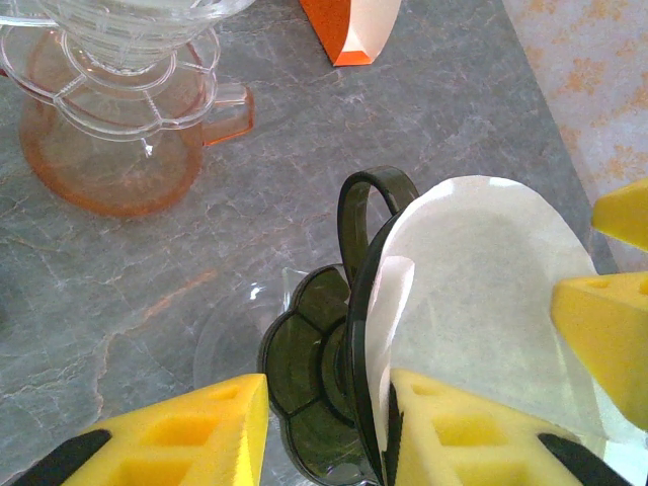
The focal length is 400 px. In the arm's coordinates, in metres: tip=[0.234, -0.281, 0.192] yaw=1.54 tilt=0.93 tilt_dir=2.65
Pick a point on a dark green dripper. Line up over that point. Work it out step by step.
Dark green dripper: pixel (304, 349)
Spot straight below the gripper: (323, 391)
Gap right in the image ≈ 0.029 m (measured parallel to the ground, though from here the point appears left of the landing spot)
Gap up in the image ≈ 0.016 m
Image right, in the arm's axes = (cos(yaw), sin(yaw)) = (cos(1.54), sin(1.54)) = (0.031, 1.000)
Image up, in the arm's axes = (-sin(yaw), cos(yaw)) = (-1.000, 0.031)
Move = gap right * image right + gap up * image up = 0.029 * (0.031, 1.000) + 0.016 * (-1.000, 0.031) = (-0.015, 0.029) m
New position = tip + move = (0.234, -0.281) + (-0.015, 0.029) = (0.219, -0.252) m
Distance to move = sqrt((-0.015)^2 + 0.029^2) = 0.033 m
Lined up before the move (within 0.02 m)? 0.033 >= 0.02, so no
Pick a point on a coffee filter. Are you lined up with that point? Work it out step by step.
Coffee filter: pixel (476, 284)
Spot straight below the gripper: (323, 391)
Gap right in the image ≈ 0.064 m
Gap up in the image ≈ 0.034 m
Image right, in the arm's axes = (cos(yaw), sin(yaw)) = (cos(1.54), sin(1.54)) = (0.031, 1.000)
Image up, in the arm's axes = (-sin(yaw), cos(yaw)) = (-1.000, 0.031)
Move = gap right * image right + gap up * image up = 0.064 * (0.031, 1.000) + 0.034 * (-1.000, 0.031) = (-0.032, 0.065) m
New position = tip + move = (0.234, -0.281) + (-0.032, 0.065) = (0.202, -0.216) m
Distance to move = sqrt((-0.032)^2 + 0.065^2) = 0.072 m
Lined up (within 0.02 m)? 0.072 >= 0.02, so no
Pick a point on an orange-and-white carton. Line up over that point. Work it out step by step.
Orange-and-white carton: pixel (354, 30)
Spot straight below the gripper: (323, 391)
Gap right in the image ≈ 0.123 m
Gap up in the image ≈ 0.324 m
Image right, in the arm's axes = (cos(yaw), sin(yaw)) = (cos(1.54), sin(1.54)) = (0.031, 1.000)
Image up, in the arm's axes = (-sin(yaw), cos(yaw)) = (-1.000, 0.031)
Move = gap right * image right + gap up * image up = 0.123 * (0.031, 1.000) + 0.324 * (-1.000, 0.031) = (-0.320, 0.133) m
New position = tip + move = (0.234, -0.281) + (-0.320, 0.133) = (-0.086, -0.148) m
Distance to move = sqrt((-0.320)^2 + 0.133^2) = 0.347 m
Lined up before the move (within 0.02 m)? 0.347 >= 0.02, so no
